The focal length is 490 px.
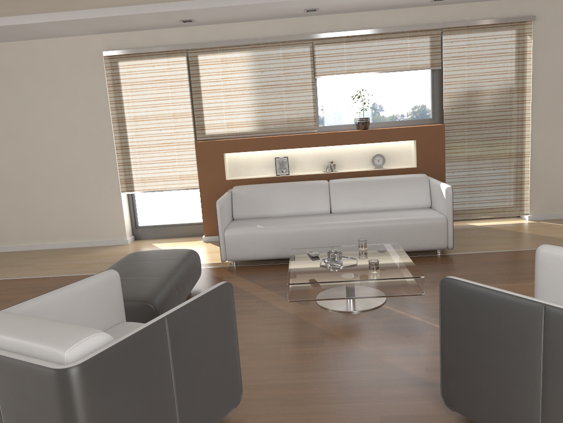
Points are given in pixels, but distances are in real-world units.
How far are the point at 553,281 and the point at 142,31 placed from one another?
5.00 m

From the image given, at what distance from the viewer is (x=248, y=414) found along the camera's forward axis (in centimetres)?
232

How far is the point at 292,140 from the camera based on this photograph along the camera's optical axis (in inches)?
224

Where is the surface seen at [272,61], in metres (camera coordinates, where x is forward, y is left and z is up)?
(5.61, 0.10, 1.72)

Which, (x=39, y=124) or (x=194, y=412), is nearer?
(x=194, y=412)

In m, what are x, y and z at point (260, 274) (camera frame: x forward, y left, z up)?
(4.49, 0.19, -0.57)

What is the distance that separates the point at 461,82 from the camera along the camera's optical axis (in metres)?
5.56

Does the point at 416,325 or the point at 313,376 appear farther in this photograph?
the point at 416,325

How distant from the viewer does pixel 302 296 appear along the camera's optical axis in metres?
3.25

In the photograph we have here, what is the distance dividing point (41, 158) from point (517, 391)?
5772 millimetres

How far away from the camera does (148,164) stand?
19.3 feet

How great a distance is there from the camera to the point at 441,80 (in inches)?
228

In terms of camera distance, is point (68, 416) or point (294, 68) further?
point (294, 68)

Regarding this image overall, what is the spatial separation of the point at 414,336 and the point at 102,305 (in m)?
1.83

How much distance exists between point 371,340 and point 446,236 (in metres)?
1.96

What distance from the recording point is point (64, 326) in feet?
5.58

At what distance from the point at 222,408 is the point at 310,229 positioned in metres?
2.60

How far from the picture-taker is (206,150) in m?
5.75

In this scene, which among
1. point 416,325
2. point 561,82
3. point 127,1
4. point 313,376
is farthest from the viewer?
point 561,82

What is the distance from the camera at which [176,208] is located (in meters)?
6.25

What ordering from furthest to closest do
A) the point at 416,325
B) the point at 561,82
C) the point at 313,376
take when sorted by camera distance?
the point at 561,82 → the point at 416,325 → the point at 313,376

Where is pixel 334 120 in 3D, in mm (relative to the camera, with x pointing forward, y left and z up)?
(5962, -642, 1106)

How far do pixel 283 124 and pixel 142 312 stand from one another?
3281 mm
